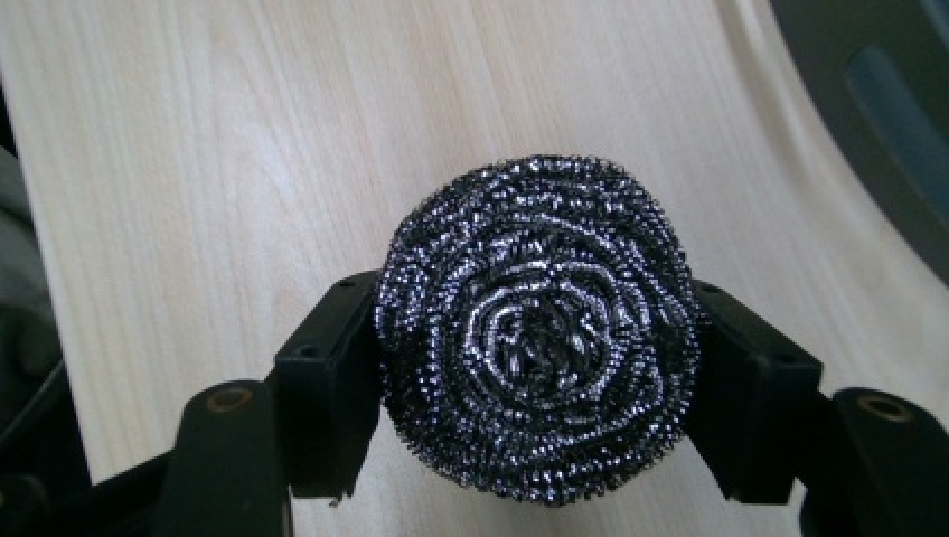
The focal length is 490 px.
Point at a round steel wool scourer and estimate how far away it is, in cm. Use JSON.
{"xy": [538, 314], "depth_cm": 6.3}
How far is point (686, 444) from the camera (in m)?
0.14
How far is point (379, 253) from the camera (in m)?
0.14
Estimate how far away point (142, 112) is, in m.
0.15
